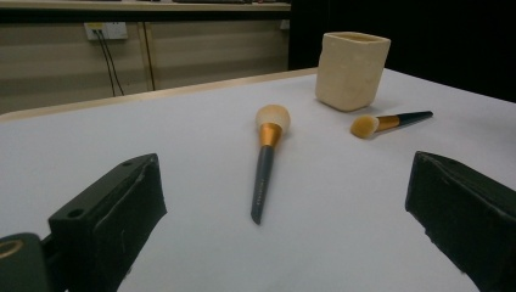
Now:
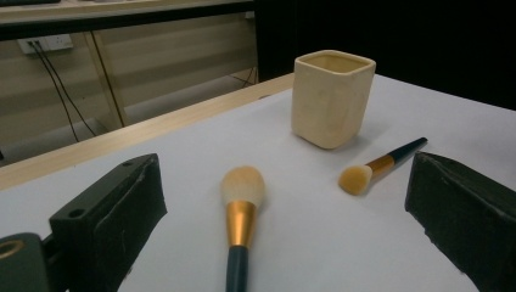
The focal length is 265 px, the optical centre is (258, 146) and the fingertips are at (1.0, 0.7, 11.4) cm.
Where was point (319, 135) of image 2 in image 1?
[338, 98]
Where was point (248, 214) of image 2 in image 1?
[277, 132]
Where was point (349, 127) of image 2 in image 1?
[365, 94]
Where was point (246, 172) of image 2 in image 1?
[277, 107]
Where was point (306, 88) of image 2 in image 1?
[330, 56]
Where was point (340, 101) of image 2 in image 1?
[358, 66]
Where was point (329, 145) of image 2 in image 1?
[346, 107]
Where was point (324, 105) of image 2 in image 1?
[344, 69]
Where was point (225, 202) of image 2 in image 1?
[259, 124]
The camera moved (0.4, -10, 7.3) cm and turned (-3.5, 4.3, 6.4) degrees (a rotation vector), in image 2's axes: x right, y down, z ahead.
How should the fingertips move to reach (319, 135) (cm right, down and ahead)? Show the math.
Match in image 1: (338, 98)
Lens distortion: small
Corrected for the turn = (338, 98) rotated by (3.5, -4.3, -6.4) degrees = (311, 75)
Parallax in y = 75 − 135 = -60 px
Pixels from centre = 75 − 146 = -71 px
Depth = (focal length × move down − pixels from centre × move ahead) ÷ parallax = (265 × (-10) − (-71) × 7.3) ÷ (-60) = (-2650 − (-518.3)) ÷ (-60) = -2131.7 ÷ (-60) = 35.5 cm
Right of the camera = (x − centre x) × depth ÷ focal length = (319 − 258) × 35.5 ÷ 265 = 8.2 cm
Down from the camera = (y − centre y) × depth ÷ focal length = (135 − 146) × 35.5 ÷ 265 = -1.5 cm
From the fingertips = (right, down, depth) − fingertips = (8.2, -1.5, 35.5) − (1.0, 0.7, 11.4) = (7.2, -2.2, 24.1) cm
Between the fingers? no
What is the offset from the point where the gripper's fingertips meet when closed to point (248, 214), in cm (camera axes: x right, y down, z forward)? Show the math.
Match in image 1: (277, 132)
Lens distortion: small
Corrected for the turn = (277, 132) rotated by (3.5, -4.3, -6.4) degrees = (255, 115)
Parallax in y = 115 − 214 = -99 px
Pixels from centre = 115 − 146 = -31 px
Depth = (focal length × move down − pixels from centre × move ahead) ÷ parallax = (265 × (-10) − (-31) × 7.3) ÷ (-99) = (-2650 − (-226.3)) ÷ (-99) = -2423.7 ÷ (-99) = 24.5 cm
Right of the camera = (x − centre x) × depth ÷ focal length = (248 − 258) × 24.5 ÷ 265 = -0.9 cm
Down from the camera = (y − centre y) × depth ÷ focal length = (214 − 146) × 24.5 ÷ 265 = 6.3 cm
From the fingertips = (right, down, depth) − fingertips = (-0.9, 6.3, 24.5) − (1.0, 0.7, 11.4) = (-1.9, 5.6, 13.1) cm
Between the fingers? no
